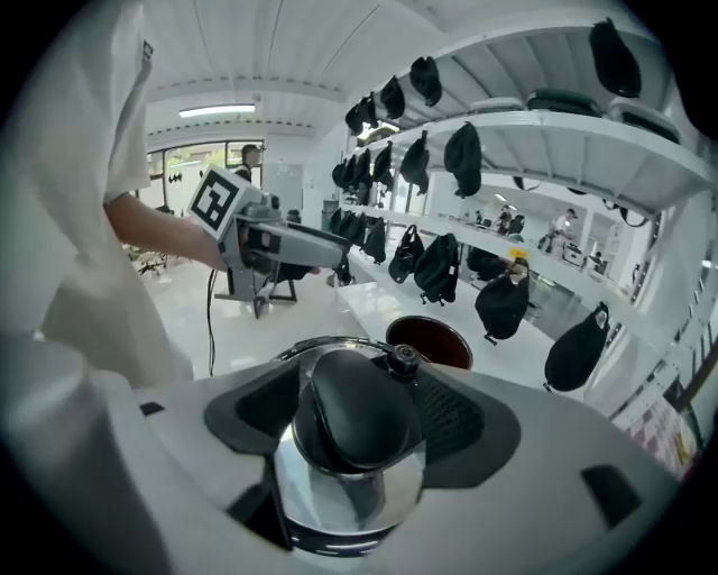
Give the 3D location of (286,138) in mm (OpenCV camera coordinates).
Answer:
(-1659, -3380, 3107)

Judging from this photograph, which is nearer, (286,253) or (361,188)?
(286,253)

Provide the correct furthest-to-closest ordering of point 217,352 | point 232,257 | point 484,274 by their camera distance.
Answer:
point 484,274 > point 217,352 > point 232,257

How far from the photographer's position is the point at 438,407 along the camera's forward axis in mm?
60

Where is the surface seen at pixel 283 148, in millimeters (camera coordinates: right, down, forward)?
(-1735, -3136, 3185)

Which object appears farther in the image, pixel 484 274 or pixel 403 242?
pixel 484 274

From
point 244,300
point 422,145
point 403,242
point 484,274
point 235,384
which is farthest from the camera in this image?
point 484,274

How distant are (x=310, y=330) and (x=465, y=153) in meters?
1.529

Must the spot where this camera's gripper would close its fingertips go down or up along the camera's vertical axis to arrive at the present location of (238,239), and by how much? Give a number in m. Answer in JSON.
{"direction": "up", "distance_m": 0.096}

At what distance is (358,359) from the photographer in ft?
0.481

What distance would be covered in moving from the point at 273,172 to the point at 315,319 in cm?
370.9

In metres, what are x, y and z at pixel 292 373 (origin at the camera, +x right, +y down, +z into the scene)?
(-0.033, 0.047, 0.078)

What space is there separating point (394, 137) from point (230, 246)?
3.156ft

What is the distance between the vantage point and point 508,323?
0.385 m

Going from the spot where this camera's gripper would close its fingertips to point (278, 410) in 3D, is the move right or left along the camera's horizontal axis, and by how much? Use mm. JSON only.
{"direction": "left", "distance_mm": 30}

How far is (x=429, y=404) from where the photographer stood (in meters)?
0.067

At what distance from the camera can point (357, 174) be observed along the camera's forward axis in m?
1.001

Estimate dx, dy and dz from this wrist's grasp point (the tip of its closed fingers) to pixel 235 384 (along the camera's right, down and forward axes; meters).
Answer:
(-0.039, -0.014, -0.056)

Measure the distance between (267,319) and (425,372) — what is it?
66.46 inches

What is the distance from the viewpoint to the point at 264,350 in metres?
1.165

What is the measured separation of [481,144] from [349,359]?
972mm

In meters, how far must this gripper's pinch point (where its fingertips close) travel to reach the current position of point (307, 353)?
0.137

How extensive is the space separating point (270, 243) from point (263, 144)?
183.56 inches

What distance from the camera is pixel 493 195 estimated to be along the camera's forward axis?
12.021 ft

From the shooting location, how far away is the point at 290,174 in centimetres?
348.3

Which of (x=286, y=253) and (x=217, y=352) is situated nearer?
(x=286, y=253)

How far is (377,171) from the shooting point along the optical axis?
0.800 meters
